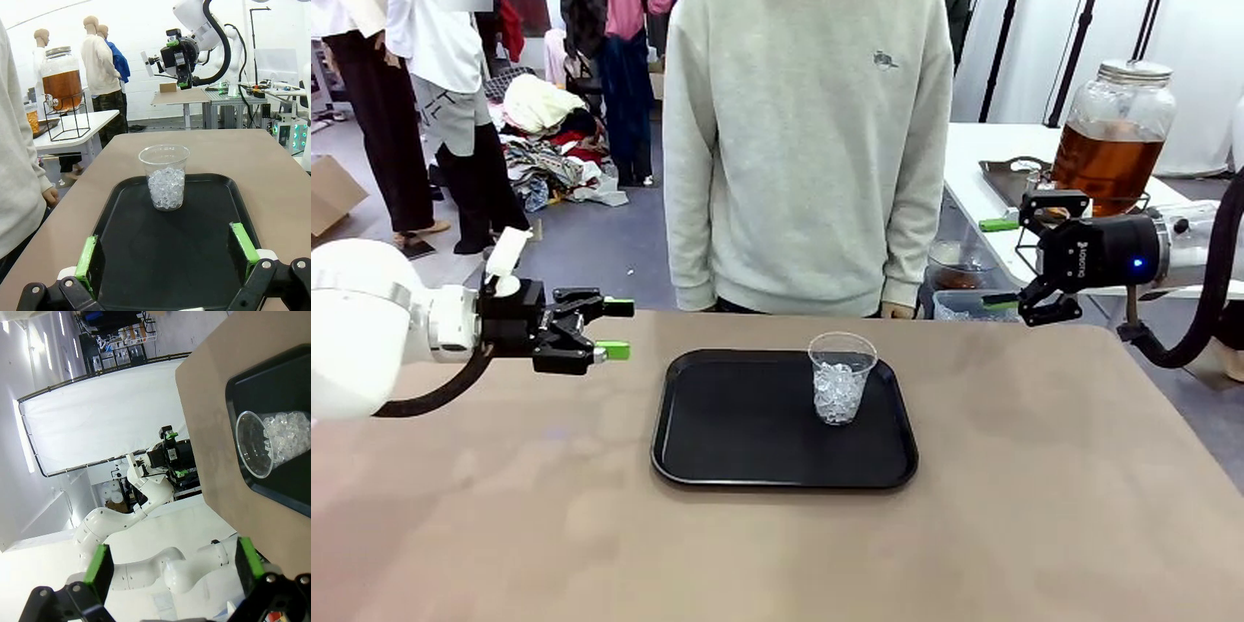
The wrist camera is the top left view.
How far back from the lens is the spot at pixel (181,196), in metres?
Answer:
It's roughly 0.435 m from the lens.
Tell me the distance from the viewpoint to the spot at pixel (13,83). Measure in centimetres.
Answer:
Somewhere near 47.7 cm.
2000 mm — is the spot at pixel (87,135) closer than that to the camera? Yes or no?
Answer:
yes
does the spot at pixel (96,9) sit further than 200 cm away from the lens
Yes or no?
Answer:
yes
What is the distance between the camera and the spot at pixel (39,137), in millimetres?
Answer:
1024 mm from the camera.
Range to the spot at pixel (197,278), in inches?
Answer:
Depth: 11.1 in.
